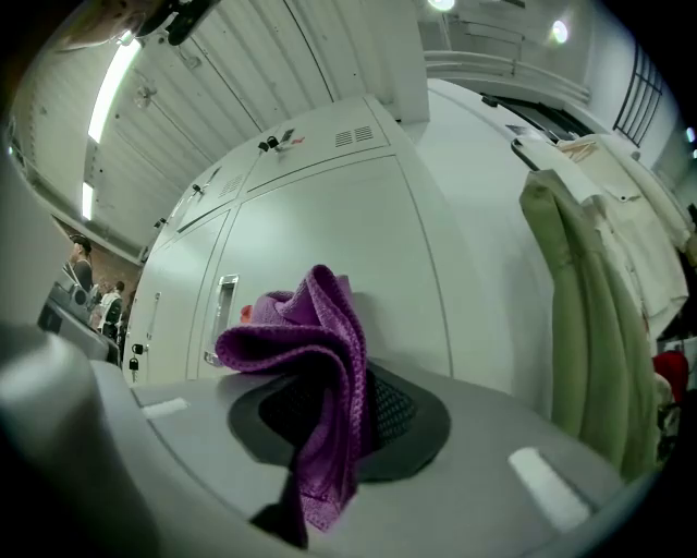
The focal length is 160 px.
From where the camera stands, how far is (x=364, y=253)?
5.67 inches

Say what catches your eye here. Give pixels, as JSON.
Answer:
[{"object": "cloth", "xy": [316, 360]}]

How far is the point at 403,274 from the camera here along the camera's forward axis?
0.417 feet

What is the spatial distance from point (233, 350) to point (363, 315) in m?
0.09

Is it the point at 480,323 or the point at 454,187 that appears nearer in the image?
the point at 480,323

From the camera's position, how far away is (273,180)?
25.1 centimetres

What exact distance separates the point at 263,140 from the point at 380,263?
0.60 metres

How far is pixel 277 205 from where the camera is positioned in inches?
8.40

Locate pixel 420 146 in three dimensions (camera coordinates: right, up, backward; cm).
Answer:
(48.9, 84.7, -86.1)

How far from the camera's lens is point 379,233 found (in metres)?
0.15

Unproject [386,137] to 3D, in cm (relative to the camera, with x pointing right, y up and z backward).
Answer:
(6.4, 22.3, -21.7)

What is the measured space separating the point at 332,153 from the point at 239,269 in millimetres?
229

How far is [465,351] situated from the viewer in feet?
0.30

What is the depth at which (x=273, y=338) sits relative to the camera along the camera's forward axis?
0.249 ft

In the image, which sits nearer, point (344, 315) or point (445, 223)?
point (344, 315)

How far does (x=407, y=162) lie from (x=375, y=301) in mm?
179

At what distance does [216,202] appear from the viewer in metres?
0.30

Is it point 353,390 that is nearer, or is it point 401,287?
point 353,390
